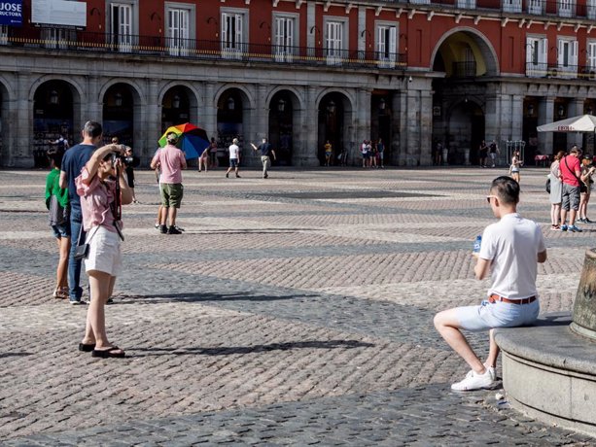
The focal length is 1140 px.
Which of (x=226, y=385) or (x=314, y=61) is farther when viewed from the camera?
(x=314, y=61)

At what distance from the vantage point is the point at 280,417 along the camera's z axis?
22.4 ft

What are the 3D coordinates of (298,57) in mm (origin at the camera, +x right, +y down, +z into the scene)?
(47, -7994, 55157)

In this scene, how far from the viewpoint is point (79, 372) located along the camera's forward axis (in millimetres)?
8015

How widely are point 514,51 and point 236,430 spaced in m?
58.6

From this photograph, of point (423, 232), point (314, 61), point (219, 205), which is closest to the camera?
point (423, 232)

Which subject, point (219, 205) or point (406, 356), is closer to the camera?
point (406, 356)

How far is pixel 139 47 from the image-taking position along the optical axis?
50.2 m

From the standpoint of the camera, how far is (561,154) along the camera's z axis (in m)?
21.5

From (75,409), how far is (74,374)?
1.00 metres

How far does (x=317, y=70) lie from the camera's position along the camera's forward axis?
55.4 meters

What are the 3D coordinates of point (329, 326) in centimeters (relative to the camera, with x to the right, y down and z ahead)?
(27, 90, 991)

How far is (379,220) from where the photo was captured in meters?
21.9

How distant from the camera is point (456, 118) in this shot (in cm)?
6527

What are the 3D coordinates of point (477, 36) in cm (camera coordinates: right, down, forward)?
(972, -1011, 6177)

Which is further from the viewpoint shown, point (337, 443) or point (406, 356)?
point (406, 356)

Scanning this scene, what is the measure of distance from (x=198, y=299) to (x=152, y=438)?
5.07 metres

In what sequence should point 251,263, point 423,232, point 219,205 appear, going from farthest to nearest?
point 219,205 > point 423,232 > point 251,263

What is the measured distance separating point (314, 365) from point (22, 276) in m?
5.75

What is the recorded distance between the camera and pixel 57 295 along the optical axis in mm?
11457

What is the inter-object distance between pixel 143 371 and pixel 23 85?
133ft

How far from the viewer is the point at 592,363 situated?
253 inches

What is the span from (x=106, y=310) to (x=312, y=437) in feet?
15.6
